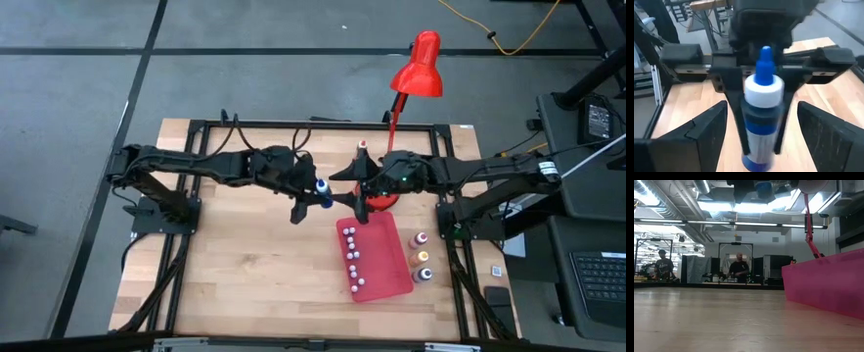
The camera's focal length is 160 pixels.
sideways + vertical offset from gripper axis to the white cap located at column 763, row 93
right 0 mm; up 16 mm
